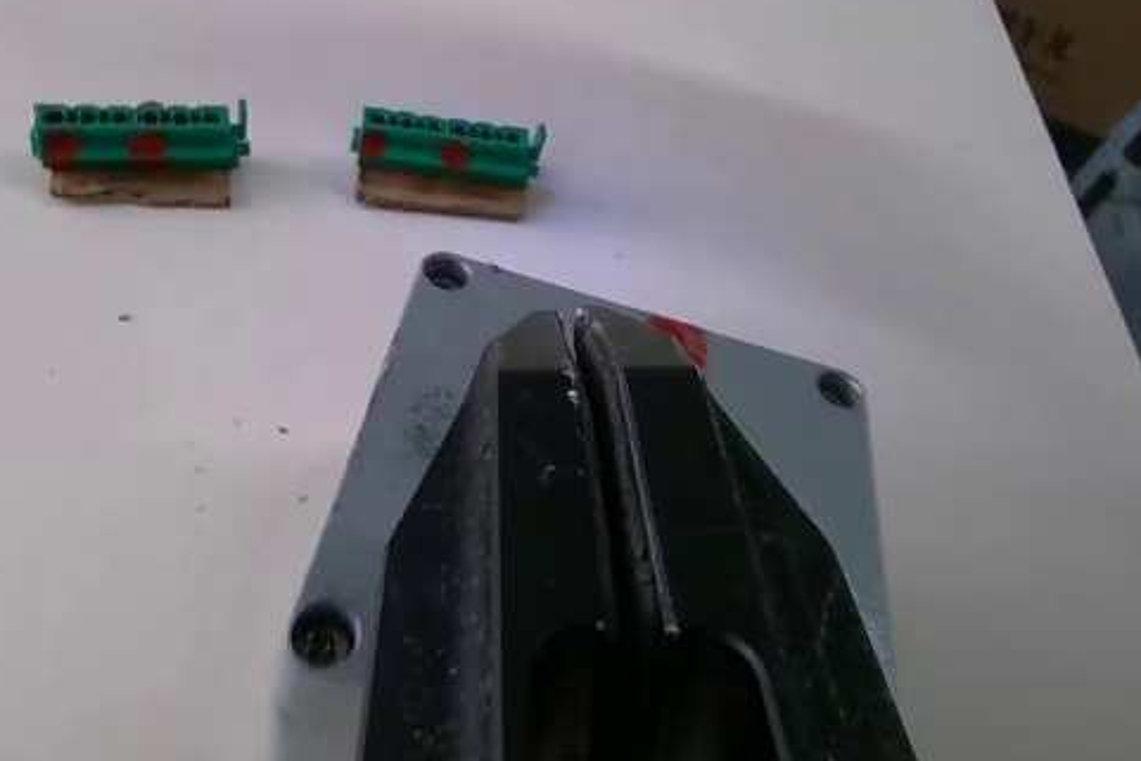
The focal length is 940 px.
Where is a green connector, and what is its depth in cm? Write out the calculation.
Location: (409, 141)
Edge pixels: (355, 137), (538, 158)
Size in the image = sqrt((538 - 355)^2 + (158 - 137)^2) = 184 px
True size ≈ 4.8 cm
Distance = focal length * true size / size in the image = 940 * 4.8 / 184 = 24.5 cm
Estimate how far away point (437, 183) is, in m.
0.245
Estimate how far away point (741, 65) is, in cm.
32.3
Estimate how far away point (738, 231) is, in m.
0.265
